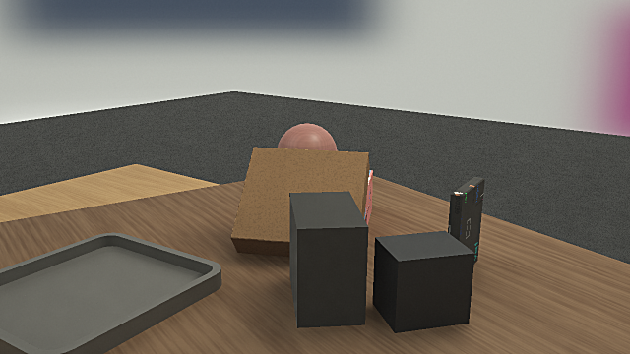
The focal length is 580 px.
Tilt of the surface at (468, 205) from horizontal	90°
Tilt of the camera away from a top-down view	74°
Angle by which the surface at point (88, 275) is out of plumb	90°
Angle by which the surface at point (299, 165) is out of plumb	50°
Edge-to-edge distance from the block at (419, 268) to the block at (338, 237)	10 millimetres
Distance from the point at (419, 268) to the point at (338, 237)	51 millimetres
